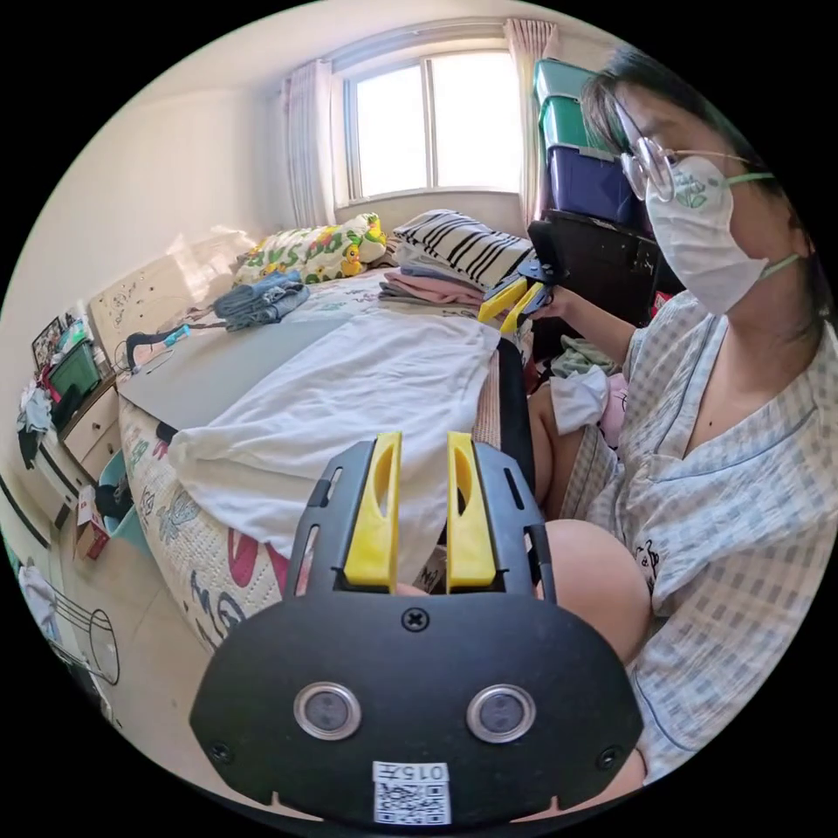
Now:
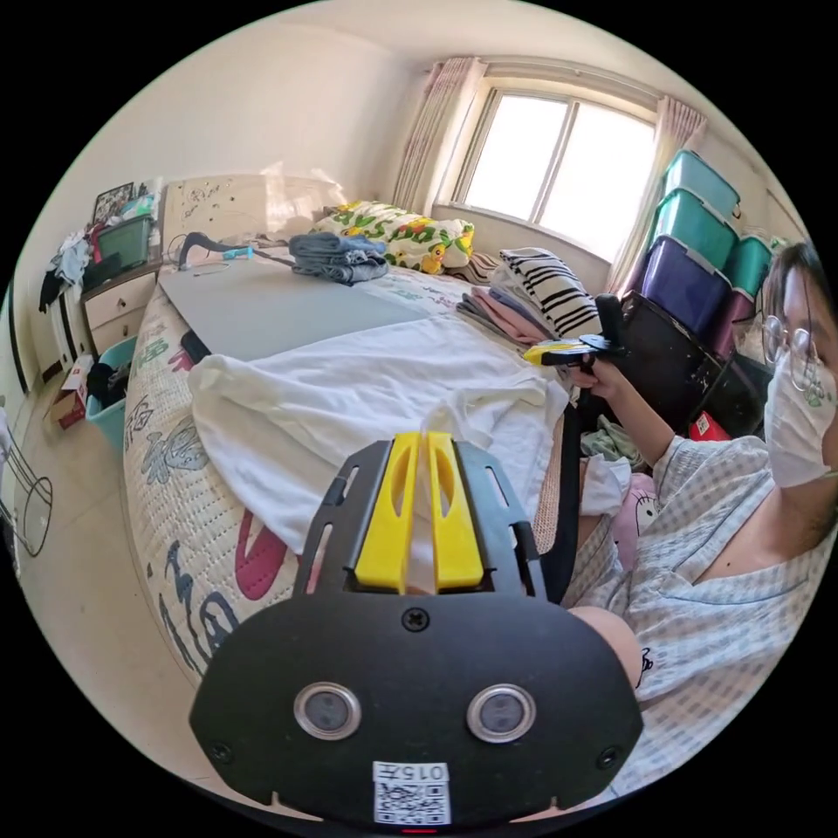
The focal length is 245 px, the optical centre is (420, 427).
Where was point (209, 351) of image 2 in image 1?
[176, 430]
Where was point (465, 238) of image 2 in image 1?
[374, 229]
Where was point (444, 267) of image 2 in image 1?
[366, 263]
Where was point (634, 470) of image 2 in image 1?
[610, 374]
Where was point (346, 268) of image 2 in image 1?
[269, 308]
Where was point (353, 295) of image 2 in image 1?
[284, 328]
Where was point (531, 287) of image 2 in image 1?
[432, 250]
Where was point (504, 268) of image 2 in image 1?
[403, 244]
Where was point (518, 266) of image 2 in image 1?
[413, 237]
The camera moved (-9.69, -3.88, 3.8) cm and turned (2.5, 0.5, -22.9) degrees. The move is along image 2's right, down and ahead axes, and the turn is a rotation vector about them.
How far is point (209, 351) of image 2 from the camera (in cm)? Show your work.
Same point in image 1: (176, 430)
Lens distortion: too large to triangulate
Depth: about 27.4 cm
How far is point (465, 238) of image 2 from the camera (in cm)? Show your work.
Same point in image 1: (374, 229)
Lens distortion: too large to triangulate
Depth: about 131.3 cm
